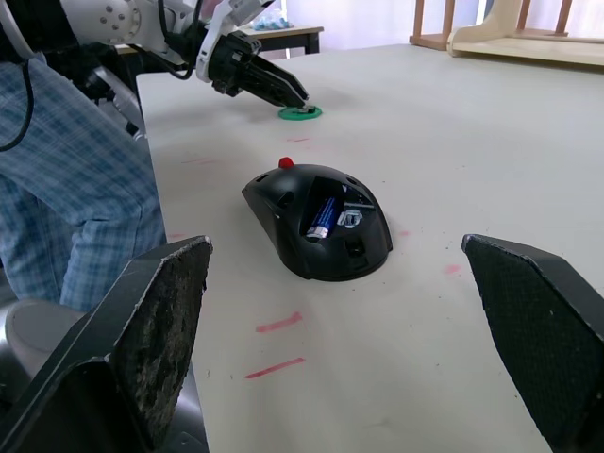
Check which of the battery at pixel column 323, row 216 and the point at column 50, row 155 is farther from the camera.
A: the battery at pixel column 323, row 216
B: the point at column 50, row 155
-> B
Which sits in front relative to the camera, the point at column 136, row 288 or the point at column 209, row 208?
A: the point at column 136, row 288
B: the point at column 209, row 208
-> A
Give the 3D distance separating the battery at pixel column 323, row 216 and the point at column 50, row 155.
A: 15 centimetres
B: 64 centimetres
C: 31 centimetres
D: 131 centimetres
-> B
Compare the point at column 296, row 205 with the point at column 160, row 411: which one is closer to the camera?
A: the point at column 296, row 205
B: the point at column 160, row 411
-> B
The point at column 126, row 226 is how far from the camera?
A: 73 centimetres
B: 155 centimetres
C: 34 centimetres
D: 16 centimetres
-> A
what is distance between the point at column 136, row 288 and the point at column 209, row 208
A: 11 centimetres
B: 3 centimetres
C: 19 centimetres
D: 6 centimetres
-> C
In this image, is the point at column 546, row 351 over 10 centimetres away from the camera?
A: Yes
B: No
-> B
